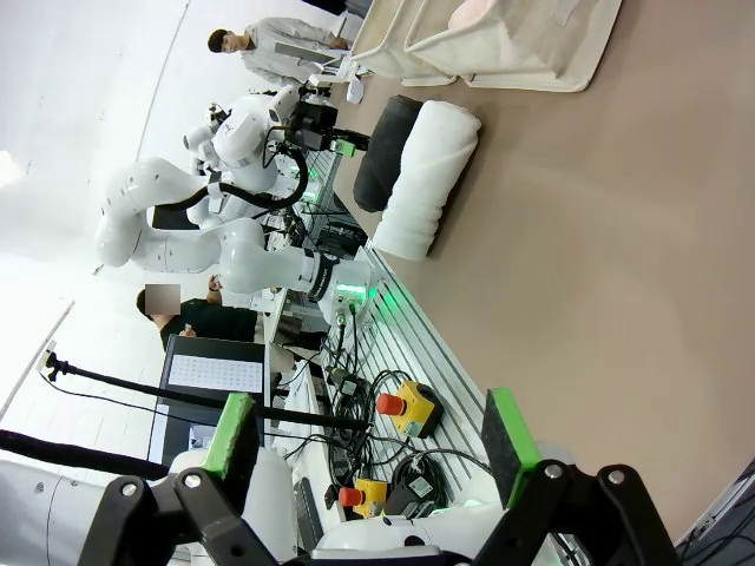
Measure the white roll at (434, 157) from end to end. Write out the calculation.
Real span ≈ 21.5 cm
Edges: (392, 253), (457, 106)
Span in pixels = √((457 - 392)² + (253 - 106)²) = 161 px
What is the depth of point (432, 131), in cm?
52.0
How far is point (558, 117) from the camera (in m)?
0.40
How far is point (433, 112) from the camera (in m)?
0.52
